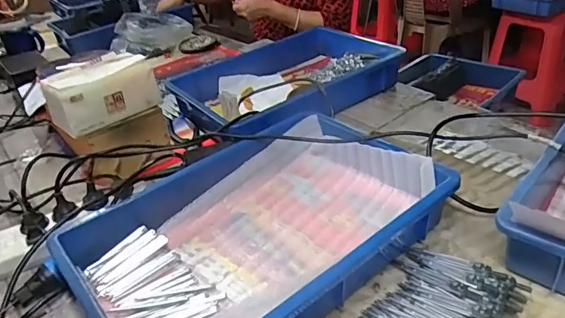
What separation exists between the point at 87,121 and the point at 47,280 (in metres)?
0.241

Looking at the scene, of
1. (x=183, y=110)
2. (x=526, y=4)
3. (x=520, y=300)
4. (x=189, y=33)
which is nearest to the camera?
(x=520, y=300)

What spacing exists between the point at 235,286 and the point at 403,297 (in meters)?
0.192

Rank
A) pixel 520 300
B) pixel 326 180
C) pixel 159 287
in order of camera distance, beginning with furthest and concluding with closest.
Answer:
pixel 326 180 → pixel 159 287 → pixel 520 300

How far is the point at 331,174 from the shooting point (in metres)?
0.687

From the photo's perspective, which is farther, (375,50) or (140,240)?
(375,50)

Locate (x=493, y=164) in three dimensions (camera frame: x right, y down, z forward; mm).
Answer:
(320, 9, 675)

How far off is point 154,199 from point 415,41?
5.769ft

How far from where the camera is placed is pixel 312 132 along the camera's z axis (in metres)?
0.707

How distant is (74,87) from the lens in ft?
2.079

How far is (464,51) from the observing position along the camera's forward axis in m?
2.151

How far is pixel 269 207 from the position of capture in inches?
24.91

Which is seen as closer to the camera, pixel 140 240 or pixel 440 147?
pixel 140 240

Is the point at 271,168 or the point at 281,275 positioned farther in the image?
the point at 271,168

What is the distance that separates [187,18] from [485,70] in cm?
86.3

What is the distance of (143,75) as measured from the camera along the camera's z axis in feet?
2.245

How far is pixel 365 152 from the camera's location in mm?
636

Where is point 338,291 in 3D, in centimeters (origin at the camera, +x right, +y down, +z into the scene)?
(6.1, 14.4, 48.6)

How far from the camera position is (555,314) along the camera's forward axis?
18.16 inches

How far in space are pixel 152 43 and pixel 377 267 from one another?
0.927 m

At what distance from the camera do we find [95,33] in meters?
1.216

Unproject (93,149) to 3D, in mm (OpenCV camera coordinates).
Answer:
(-285, -15, 671)

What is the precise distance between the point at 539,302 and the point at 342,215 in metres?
0.246
